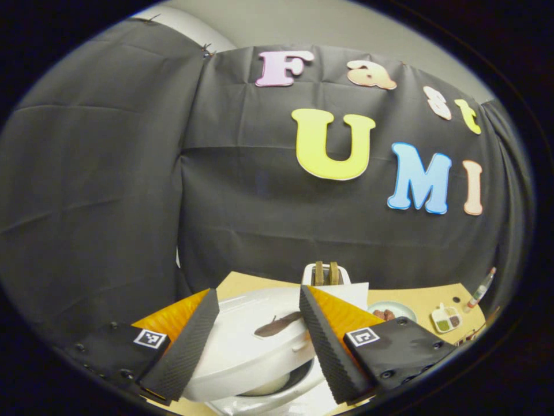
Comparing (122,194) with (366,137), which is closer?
(122,194)

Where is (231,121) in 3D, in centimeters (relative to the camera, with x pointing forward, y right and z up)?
(76.5, -20.6, 46.6)

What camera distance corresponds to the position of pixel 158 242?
73.1 cm

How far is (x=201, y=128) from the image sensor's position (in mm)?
787

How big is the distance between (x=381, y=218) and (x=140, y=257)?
41.72 inches

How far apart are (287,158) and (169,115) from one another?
2.053 feet

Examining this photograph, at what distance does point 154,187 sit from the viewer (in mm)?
688

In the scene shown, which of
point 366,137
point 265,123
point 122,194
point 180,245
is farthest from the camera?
point 180,245

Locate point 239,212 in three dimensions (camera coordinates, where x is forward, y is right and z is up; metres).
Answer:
(0.757, -0.155, -0.021)

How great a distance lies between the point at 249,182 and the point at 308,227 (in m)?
0.32

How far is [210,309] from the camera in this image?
0.11 m

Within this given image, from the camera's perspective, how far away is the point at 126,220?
555 millimetres

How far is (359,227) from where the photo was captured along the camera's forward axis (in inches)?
27.97

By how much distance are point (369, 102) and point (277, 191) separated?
634 mm

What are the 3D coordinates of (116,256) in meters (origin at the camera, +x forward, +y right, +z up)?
(0.499, -0.629, -0.223)

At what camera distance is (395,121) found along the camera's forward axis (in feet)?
1.99

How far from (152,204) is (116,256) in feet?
1.03

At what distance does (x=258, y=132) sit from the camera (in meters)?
0.74

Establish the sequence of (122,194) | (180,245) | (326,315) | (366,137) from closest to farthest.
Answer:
(326,315), (122,194), (366,137), (180,245)

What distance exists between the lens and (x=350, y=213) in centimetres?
70.6

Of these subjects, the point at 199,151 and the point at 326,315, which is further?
the point at 199,151

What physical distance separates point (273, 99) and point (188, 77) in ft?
1.78

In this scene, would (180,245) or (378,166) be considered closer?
(378,166)
